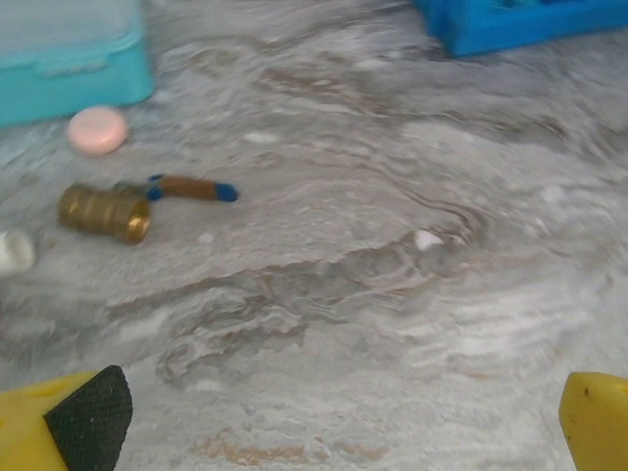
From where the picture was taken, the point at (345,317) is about 13.0in away.
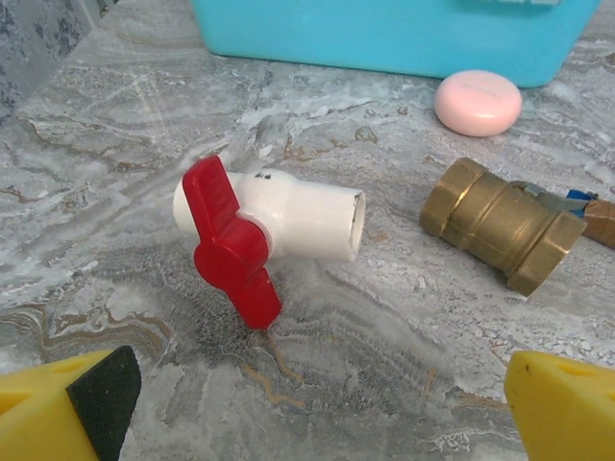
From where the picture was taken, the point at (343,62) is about 10.4in away.
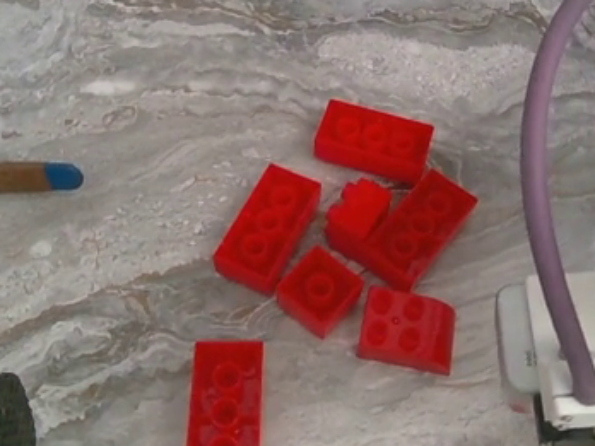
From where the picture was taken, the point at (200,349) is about 12.6in away.
